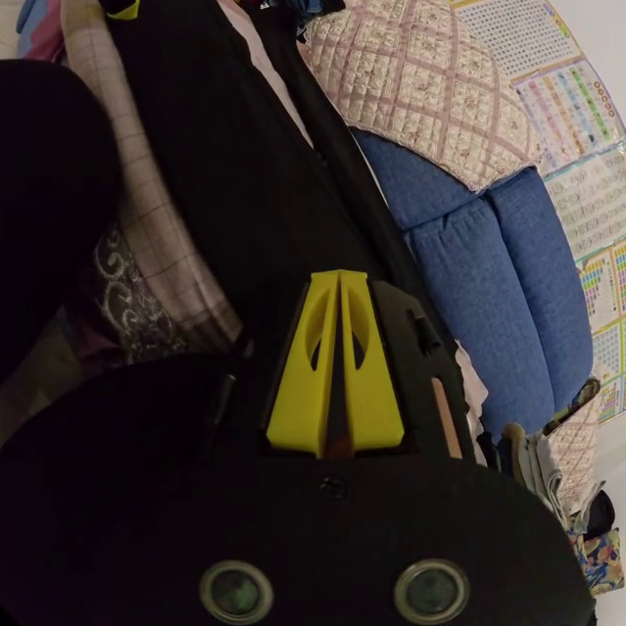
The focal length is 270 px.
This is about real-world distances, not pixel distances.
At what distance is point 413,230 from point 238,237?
3.314 feet

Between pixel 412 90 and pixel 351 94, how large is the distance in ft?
0.846

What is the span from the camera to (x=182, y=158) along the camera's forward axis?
259 mm

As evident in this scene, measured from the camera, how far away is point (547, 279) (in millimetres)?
1024

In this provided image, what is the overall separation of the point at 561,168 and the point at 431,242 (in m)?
1.261

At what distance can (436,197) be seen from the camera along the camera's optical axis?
1.017 meters

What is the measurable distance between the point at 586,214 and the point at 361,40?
69.77 inches

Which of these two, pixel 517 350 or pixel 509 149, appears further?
pixel 517 350

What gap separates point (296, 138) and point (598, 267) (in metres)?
2.139

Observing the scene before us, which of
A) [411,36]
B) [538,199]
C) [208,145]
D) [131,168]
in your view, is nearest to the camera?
[131,168]

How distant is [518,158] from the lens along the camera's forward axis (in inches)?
35.06

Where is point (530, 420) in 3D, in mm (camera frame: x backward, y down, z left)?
(-1179, 651, -1188)

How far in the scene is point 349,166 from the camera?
2.167 feet

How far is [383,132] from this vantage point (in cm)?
92.0

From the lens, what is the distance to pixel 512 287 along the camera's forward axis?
1053 mm

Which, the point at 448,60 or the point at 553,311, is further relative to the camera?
the point at 553,311

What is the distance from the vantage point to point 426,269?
3.578 ft

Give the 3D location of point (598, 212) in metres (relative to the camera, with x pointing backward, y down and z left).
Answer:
(-1.110, -0.632, -1.898)

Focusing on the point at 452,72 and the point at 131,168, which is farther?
the point at 452,72

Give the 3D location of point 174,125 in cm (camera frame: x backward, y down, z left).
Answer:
(-25.4, -20.8, 16.9)

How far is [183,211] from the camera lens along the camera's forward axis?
0.851 ft

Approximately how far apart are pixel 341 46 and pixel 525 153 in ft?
3.187

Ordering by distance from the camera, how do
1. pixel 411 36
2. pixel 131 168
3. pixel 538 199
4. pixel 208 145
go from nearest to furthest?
pixel 131 168 < pixel 208 145 < pixel 411 36 < pixel 538 199
